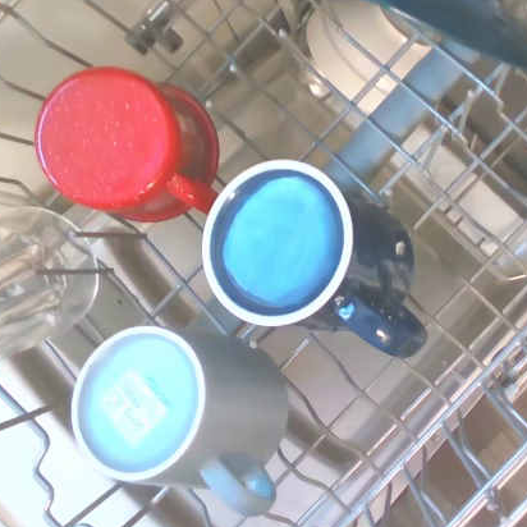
Range to the grey-blue mug at (174, 408)?
37.4 cm
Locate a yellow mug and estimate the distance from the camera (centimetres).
I can't see the yellow mug here.
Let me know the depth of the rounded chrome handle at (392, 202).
This photo doesn't show any rounded chrome handle.
Give a pixel on the dark navy mug, and its distance along the optical axis in centimetres.
(302, 255), 37.7 cm
